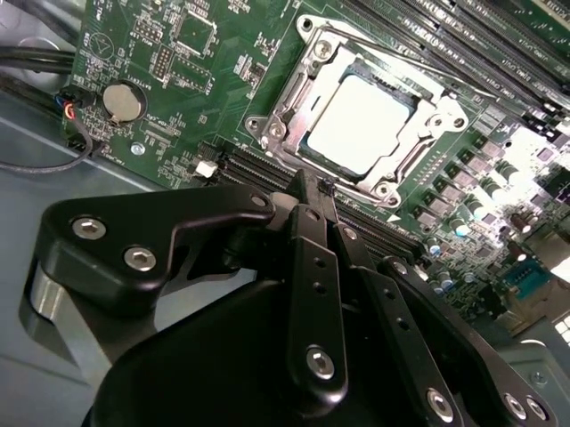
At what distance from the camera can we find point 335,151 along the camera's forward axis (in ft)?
0.62

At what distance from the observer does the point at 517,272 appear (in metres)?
0.23

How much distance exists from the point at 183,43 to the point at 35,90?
10.3cm

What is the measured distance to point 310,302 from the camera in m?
0.08

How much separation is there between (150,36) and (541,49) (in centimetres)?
18.7

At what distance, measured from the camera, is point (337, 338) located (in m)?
0.07

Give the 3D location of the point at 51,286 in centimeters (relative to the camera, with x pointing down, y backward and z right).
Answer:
(1.5, -6.9, -4.6)

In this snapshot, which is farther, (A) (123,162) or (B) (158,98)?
(A) (123,162)

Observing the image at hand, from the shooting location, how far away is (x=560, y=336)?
0.20m

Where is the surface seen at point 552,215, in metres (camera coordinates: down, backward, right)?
(0.002, -0.212, 0.164)

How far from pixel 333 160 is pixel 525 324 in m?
0.17

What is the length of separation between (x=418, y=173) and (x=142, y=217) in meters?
0.17

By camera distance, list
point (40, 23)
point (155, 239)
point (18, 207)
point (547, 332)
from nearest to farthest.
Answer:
point (155, 239) < point (18, 207) < point (40, 23) < point (547, 332)

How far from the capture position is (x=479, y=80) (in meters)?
0.17

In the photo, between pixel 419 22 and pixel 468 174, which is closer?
pixel 419 22

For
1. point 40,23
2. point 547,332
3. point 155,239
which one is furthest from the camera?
point 547,332

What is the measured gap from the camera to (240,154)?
0.20 m

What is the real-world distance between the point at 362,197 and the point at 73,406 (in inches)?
6.49

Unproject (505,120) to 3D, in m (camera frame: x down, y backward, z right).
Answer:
(-0.048, -0.184, 0.117)

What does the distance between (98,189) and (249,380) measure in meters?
0.17

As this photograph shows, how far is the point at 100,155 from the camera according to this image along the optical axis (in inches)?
8.15

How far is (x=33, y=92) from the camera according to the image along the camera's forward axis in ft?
0.67

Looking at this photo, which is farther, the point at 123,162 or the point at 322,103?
the point at 123,162
